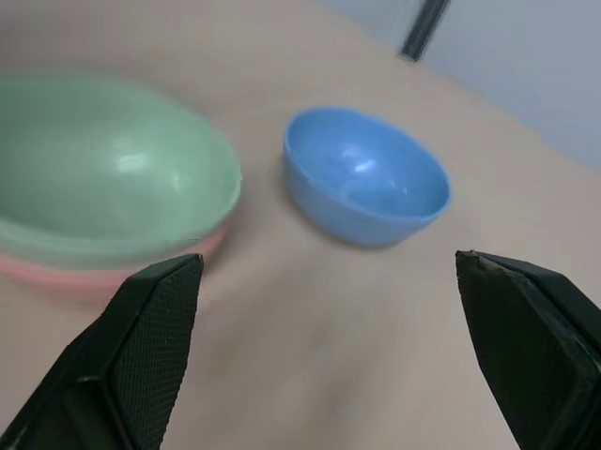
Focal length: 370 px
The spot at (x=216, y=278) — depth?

8.7 in

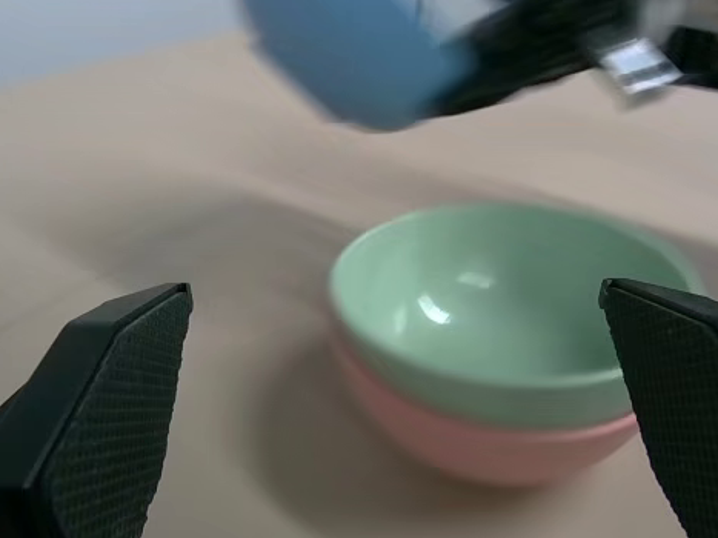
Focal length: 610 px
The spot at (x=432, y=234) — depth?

11.2 in

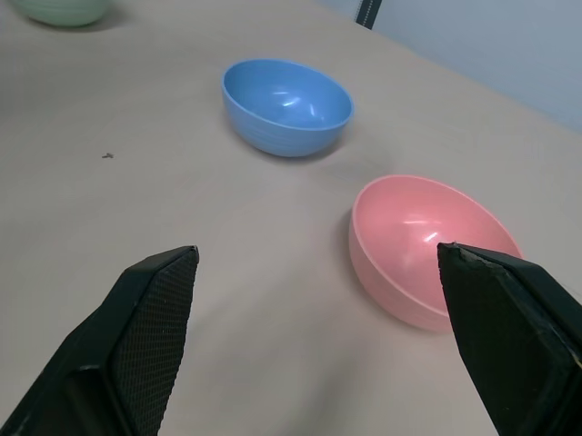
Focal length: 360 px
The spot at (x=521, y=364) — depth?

2.5 in

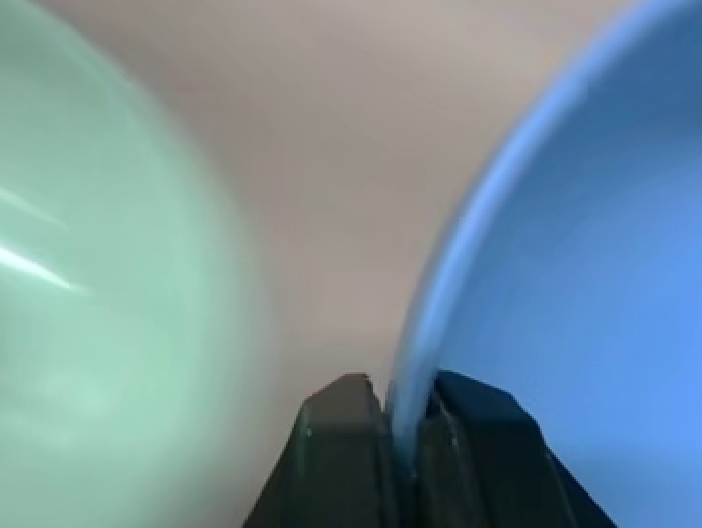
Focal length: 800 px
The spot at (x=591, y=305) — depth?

4.5 in

